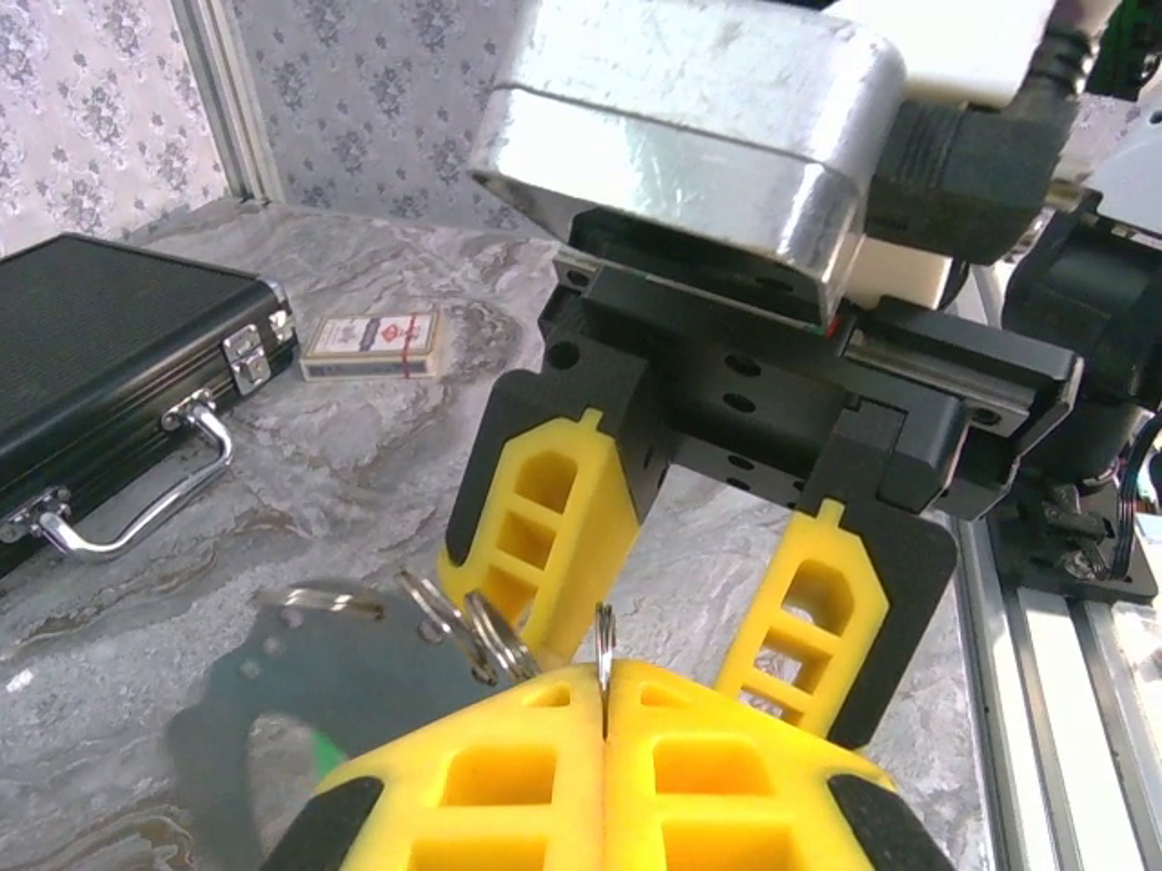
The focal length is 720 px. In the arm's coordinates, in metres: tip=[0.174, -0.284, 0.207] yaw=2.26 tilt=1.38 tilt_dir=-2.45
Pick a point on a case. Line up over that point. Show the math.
Case: pixel (109, 391)
Going straight down, the gripper lands: below the picture
Error right in the picture ≈ -0.258 m
Error up in the picture ≈ 0.256 m
Picture right, in the arm's axes = (cos(yaw), sin(yaw)) = (cos(2.26), sin(2.26)) = (-0.636, 0.772)
Picture up, in the arm's axes = (-sin(yaw), cos(yaw)) = (-0.772, -0.636)
Move = error right · picture right + error up · picture up = -0.258 · (-0.636, 0.772) + 0.256 · (-0.772, -0.636) = (-0.034, -0.362) m
New position = tip + move = (0.174, -0.284) + (-0.034, -0.362) = (0.140, -0.646) m
Length of the move = √((-0.034)² + (-0.362)²) = 0.364 m
Lined up before the move (within 0.02 m)? 0.364 ≥ 0.02, so no
